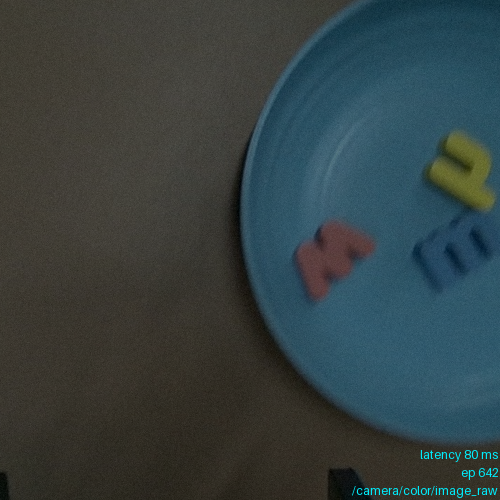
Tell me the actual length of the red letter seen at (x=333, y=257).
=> From one end to the other, the red letter seen at (x=333, y=257) is roughly 3 centimetres.
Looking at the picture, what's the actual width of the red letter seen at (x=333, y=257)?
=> The estimated width of the red letter seen at (x=333, y=257) is 2 centimetres.
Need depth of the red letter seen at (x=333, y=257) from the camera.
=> In this image, the depth of the red letter seen at (x=333, y=257) is roughly 24 centimetres.
